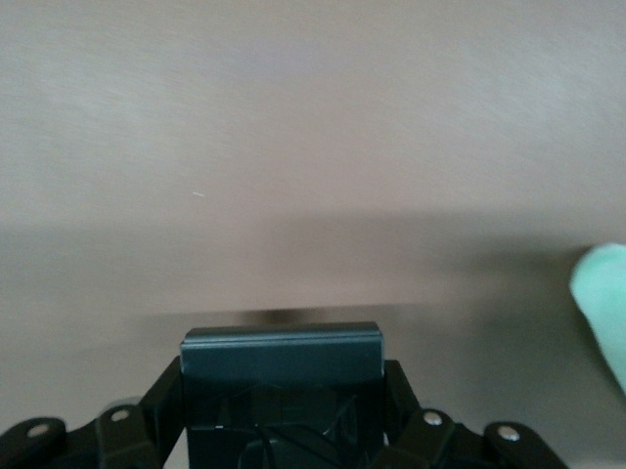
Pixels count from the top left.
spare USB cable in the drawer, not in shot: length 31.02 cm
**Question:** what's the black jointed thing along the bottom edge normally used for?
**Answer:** Gripping and picking things up

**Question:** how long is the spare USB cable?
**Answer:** 31.02 cm

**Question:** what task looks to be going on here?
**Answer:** Can't tell, nothing is clearly being handled

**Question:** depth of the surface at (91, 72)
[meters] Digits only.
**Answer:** 0.162

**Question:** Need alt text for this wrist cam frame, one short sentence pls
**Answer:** A dark gripper over a plain, pale surface, with part of a mint-green object at the right edge.

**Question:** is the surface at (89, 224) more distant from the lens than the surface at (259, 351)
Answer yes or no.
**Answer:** Yes

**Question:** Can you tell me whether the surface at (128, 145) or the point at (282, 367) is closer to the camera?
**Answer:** point at (282, 367)

